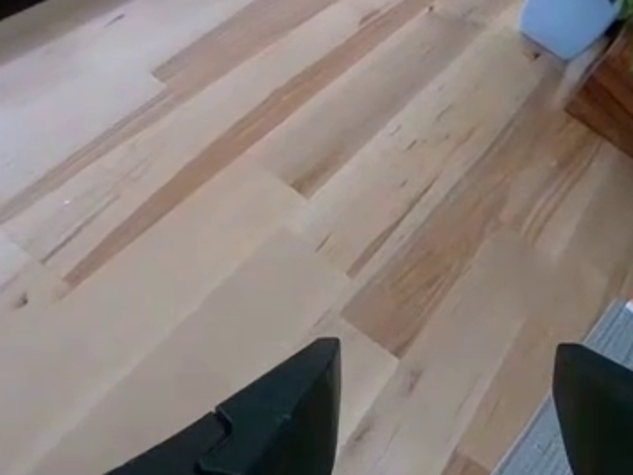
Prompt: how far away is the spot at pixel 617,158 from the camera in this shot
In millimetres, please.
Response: 398 mm

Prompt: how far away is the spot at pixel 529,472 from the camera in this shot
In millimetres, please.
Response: 261 mm

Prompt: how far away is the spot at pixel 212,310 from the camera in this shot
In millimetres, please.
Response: 276 mm

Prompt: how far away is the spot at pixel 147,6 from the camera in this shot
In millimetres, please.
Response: 370 mm

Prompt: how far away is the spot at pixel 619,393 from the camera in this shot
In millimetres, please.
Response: 76 mm

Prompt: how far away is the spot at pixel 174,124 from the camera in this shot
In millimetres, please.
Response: 328 mm

